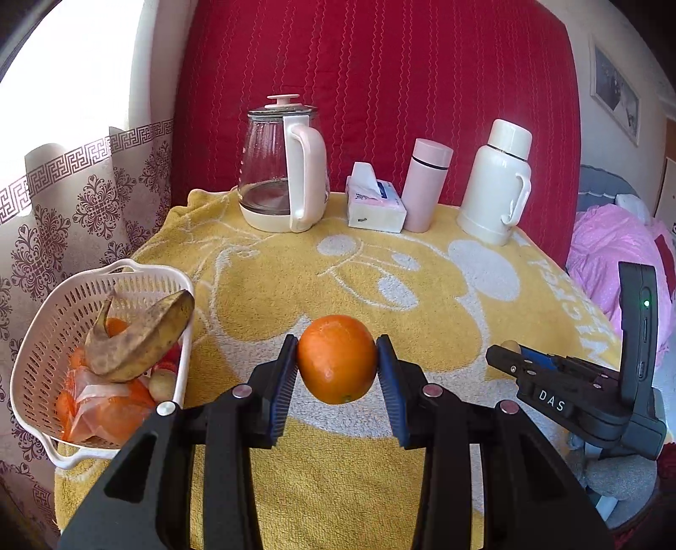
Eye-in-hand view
> Which has the lower depth value, the yellow towel at pixel (295, 275) or the tissue pack at pixel (374, 202)?
The yellow towel.
> Estimate how far from the lens the spotted banana at pixel (139, 338) is.
Around 11.9 centimeters.
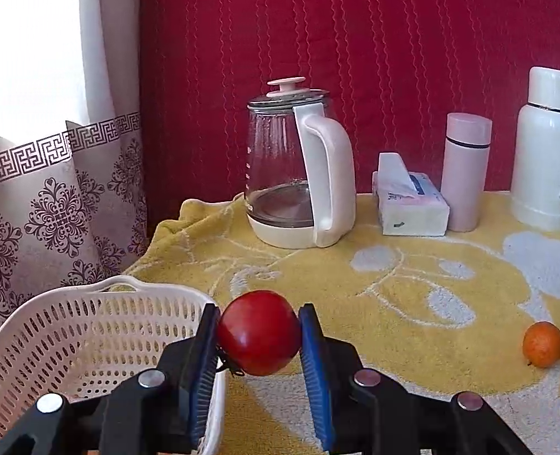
> Which has the lower depth value, pixel (140, 249) or the white basket at pixel (84, 320)?
The white basket at pixel (84, 320).
> Estimate how far from the lens pixel (477, 317) is.
Around 27.5 centimeters.
